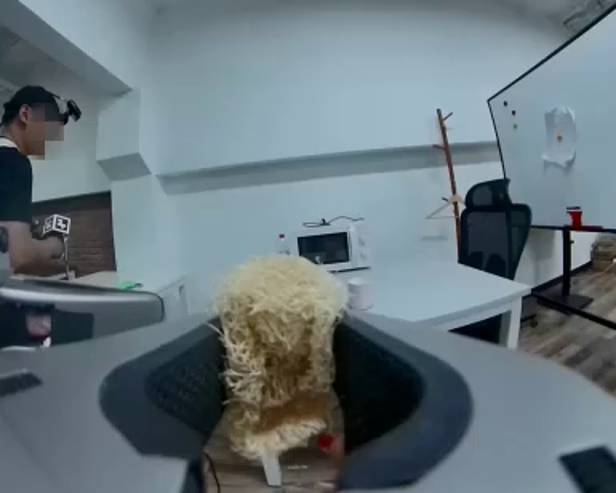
distance camera the scrubber seen at (x=277, y=352)
Report lengths in feet. -> 0.3
How much distance separates the camera from the surface at (x=176, y=197) (feet)? -> 5.5
What's the depth to the surface at (x=322, y=232) (feet)? -> 4.2
What's the spatial distance between the scrubber seen at (x=277, y=352) and the surface at (x=407, y=39) (feet)? -> 7.5
Depth of the surface at (x=295, y=60) from the viewer (feet)? -> 4.7
Need the closer of the surface at (x=492, y=167) and the surface at (x=407, y=39) to the camera. -> surface at (x=407, y=39)
